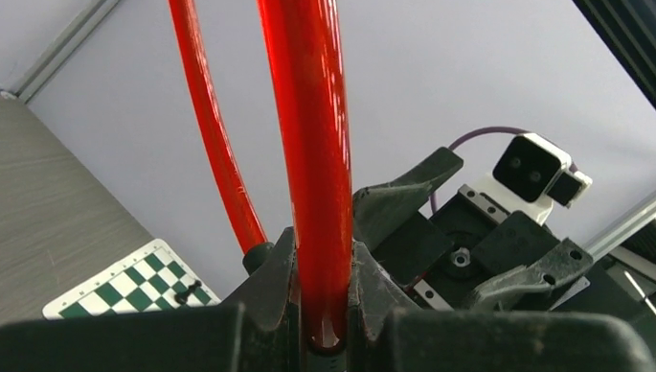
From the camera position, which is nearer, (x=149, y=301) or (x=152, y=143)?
(x=149, y=301)

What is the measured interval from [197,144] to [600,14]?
9.769 feet

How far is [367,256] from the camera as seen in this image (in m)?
0.119

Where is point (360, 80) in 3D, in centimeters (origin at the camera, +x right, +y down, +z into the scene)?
(6.6, -21.1, 83.0)

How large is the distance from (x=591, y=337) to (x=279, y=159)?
2.771 ft

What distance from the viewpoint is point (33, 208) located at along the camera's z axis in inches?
26.05

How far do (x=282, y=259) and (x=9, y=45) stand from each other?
882 millimetres

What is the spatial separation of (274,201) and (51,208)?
393 mm

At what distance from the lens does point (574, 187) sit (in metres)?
0.297

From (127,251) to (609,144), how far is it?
96.6cm

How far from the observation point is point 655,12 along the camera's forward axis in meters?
2.265

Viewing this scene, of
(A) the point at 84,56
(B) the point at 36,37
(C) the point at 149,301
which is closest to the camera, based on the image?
(C) the point at 149,301

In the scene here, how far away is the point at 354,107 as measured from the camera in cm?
84.0

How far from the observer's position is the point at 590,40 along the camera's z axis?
2.600 feet

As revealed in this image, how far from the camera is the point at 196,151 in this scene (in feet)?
2.862

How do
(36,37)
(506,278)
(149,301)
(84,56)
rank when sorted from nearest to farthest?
(506,278), (149,301), (36,37), (84,56)

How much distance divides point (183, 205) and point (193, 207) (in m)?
0.023

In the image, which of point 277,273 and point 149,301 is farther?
point 149,301

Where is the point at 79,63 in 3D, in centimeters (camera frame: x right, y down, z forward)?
(-50.6, -24.8, 85.6)

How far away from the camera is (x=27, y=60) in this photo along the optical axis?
31.92 inches

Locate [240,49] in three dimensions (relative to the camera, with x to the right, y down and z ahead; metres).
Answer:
(-0.173, -0.271, 0.834)

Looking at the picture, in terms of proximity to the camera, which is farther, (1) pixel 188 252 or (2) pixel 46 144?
(1) pixel 188 252

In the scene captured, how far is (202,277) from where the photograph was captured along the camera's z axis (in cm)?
91.5
